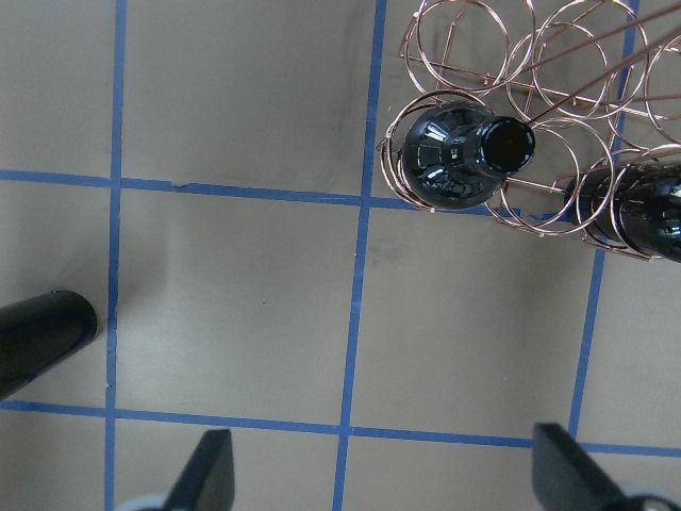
Seen from the camera, the spot at (235, 80) lies at a depth of 47 cm.
Weighing the spot at (262, 130) against the spot at (441, 187) for camera distance, the nearer is the spot at (441, 187).
As far as I can tell, the spot at (331, 116) is 47 cm from the camera.
Comparing how far the spot at (171, 54) and the spot at (507, 142) are from the camera, the farther is the spot at (171, 54).
